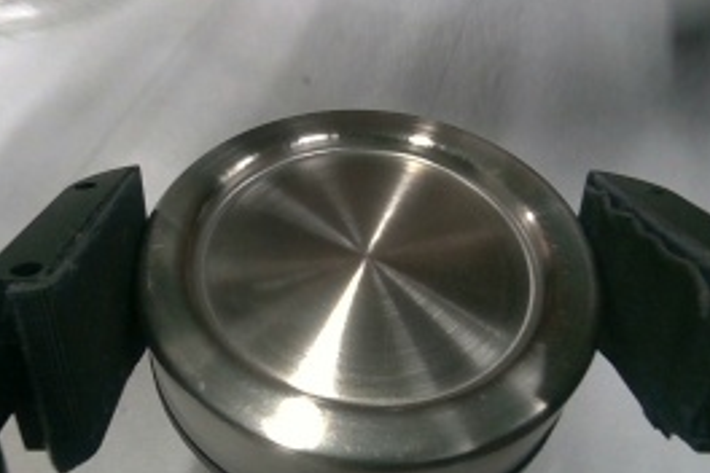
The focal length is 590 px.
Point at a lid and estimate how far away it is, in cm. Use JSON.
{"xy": [367, 302], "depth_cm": 8.8}
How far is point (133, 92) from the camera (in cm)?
19.2
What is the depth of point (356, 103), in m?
0.198
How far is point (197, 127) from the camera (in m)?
0.186
